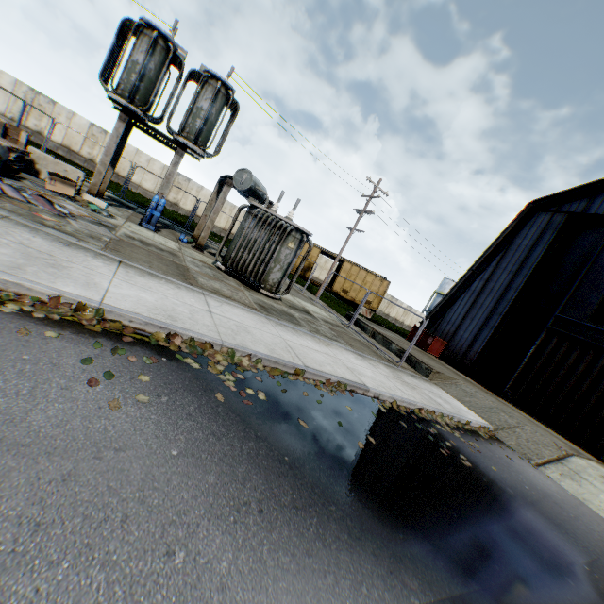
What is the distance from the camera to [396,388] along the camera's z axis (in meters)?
8.53

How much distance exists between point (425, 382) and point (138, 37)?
1642cm

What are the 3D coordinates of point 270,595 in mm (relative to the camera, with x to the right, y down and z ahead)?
(-216, 2001, 2062)

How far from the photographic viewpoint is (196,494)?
8.18ft

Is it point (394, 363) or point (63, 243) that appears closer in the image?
point (63, 243)

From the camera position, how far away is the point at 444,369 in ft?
49.6

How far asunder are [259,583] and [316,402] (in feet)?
11.0

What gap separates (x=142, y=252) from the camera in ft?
27.1

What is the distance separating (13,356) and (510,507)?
25.0 ft

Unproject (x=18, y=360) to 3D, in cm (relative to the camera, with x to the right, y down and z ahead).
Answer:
(-267, 56, 285)

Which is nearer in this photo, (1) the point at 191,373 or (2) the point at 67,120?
(1) the point at 191,373

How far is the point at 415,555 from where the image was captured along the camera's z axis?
10.2ft

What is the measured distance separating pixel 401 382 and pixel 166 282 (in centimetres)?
741

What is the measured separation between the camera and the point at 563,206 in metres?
16.9

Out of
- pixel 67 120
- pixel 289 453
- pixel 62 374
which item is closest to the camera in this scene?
pixel 62 374

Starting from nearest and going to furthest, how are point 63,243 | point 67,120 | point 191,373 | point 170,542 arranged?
point 170,542 < point 191,373 < point 63,243 < point 67,120

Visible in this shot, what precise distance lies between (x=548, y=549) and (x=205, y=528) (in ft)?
18.2

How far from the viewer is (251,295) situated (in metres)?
10.4

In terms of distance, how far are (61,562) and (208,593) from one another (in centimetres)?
86

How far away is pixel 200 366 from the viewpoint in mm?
4484

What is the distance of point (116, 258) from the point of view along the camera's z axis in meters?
6.62

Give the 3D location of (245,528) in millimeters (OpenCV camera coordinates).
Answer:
(-451, 1823, 2426)

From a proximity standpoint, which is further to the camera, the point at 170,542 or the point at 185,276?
the point at 185,276
